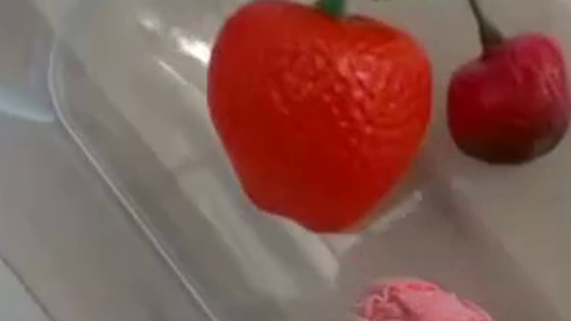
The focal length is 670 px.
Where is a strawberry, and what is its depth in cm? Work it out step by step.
Position in the image: (321, 77)
Opposite edges: (211, 113), (395, 29)
Span in pixels = sqrt((395 - 211)**2 + (113 - 29)**2) = 202 px
Actual span ~ 3.6 cm
Distance = focal length * actual span / span in pixels = 670 * 3.6 / 202 = 11.9 cm
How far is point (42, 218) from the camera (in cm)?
15.4
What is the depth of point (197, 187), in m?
0.15
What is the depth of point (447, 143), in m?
0.14
